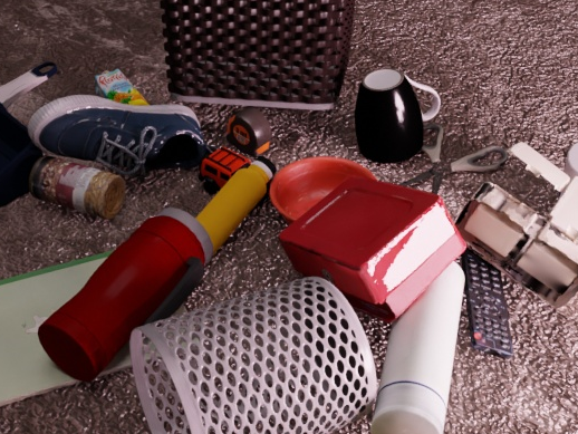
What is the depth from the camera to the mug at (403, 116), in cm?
128.9
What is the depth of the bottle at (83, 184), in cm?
124.3
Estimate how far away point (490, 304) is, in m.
1.076
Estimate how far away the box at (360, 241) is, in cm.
106.5
